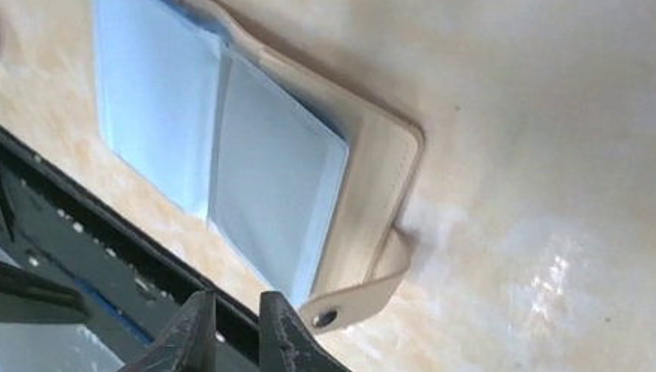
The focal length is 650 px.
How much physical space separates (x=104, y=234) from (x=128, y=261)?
0.03 meters

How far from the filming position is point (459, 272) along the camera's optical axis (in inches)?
8.21

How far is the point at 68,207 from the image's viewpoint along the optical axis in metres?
0.41

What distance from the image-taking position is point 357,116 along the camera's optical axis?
0.20 m

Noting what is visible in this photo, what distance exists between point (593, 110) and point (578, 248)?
0.04m

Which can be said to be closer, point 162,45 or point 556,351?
point 556,351

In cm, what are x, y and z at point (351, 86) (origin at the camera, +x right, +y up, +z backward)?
(0.6, 3.0, -20.0)

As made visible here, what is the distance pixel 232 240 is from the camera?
265 millimetres

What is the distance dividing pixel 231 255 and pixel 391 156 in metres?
0.12

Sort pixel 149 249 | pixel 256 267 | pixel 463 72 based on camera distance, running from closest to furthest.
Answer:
pixel 463 72, pixel 256 267, pixel 149 249

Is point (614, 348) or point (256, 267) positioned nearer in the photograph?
point (614, 348)

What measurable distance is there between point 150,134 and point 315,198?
9.6 centimetres

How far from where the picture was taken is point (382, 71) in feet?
0.62

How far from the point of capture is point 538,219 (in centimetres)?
18.0

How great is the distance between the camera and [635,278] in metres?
0.17

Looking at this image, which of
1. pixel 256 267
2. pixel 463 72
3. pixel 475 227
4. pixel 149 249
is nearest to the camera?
pixel 463 72

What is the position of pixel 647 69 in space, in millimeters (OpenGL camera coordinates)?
(67, 24, -145)

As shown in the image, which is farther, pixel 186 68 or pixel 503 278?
pixel 186 68

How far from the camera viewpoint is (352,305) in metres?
0.20

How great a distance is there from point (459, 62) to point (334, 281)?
107 mm

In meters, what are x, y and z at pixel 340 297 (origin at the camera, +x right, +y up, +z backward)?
(0.003, -0.033, -0.193)

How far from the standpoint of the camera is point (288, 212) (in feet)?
0.74

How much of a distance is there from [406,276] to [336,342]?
64 mm
